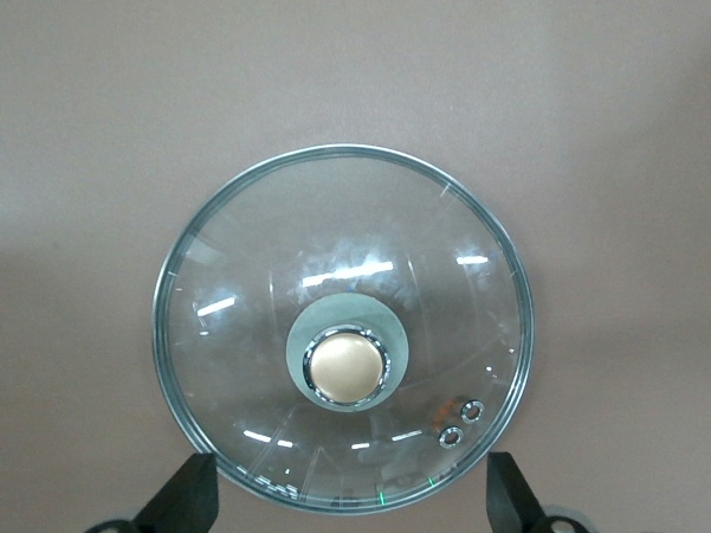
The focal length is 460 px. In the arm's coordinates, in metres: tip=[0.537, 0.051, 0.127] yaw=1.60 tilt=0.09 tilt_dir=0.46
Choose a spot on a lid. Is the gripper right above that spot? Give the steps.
Lid: pixel (343, 319)
Where the gripper would land: (357, 385)
Gap right in the image ≈ -0.007 m
Gap up in the image ≈ 0.031 m
Image right, in the arm's axes = (cos(yaw), sin(yaw)) = (cos(1.60), sin(1.60)) = (-0.029, 1.000)
Image up, in the arm's axes = (-sin(yaw), cos(yaw)) = (-1.000, -0.029)
Move = gap right * image right + gap up * image up = -0.007 * (-0.029, 1.000) + 0.031 * (-1.000, -0.029) = (-0.031, -0.008) m
New position = tip + move = (0.537, 0.051) + (-0.031, -0.008) = (0.506, 0.043) m
Distance to move = sqrt((-0.031)^2 + (-0.008)^2) = 0.032 m
Lined up (within 0.02 m)? 0.032 >= 0.02, so no
